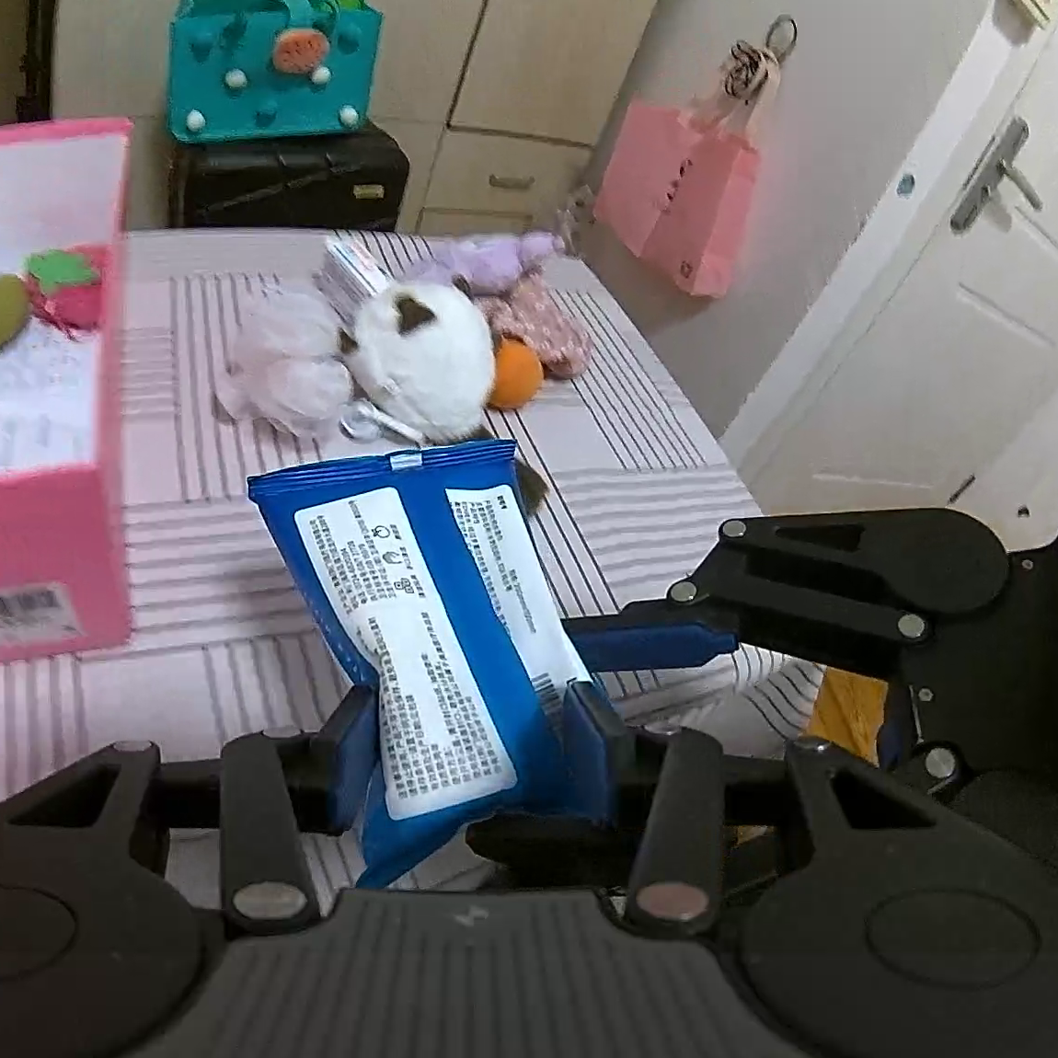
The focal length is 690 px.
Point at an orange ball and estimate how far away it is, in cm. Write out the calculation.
Position in the image: (515, 373)
Opposite edges: (513, 410), (523, 341)
Apparent size = sqrt((523 - 513)^2 + (410 - 341)^2) = 70 px
Real size ≈ 4.1 cm
Depth = focal length * real size / apparent size = 690 * 4.1 / 70 = 40.4 cm
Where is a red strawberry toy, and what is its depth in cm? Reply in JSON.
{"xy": [71, 285], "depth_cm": 32.7}
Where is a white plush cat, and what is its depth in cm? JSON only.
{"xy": [423, 357], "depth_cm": 33.7}
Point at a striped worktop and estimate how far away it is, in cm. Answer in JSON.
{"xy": [202, 408], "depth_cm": 34.5}
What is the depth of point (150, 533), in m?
0.290
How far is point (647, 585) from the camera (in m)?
0.361
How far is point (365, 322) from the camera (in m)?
0.341
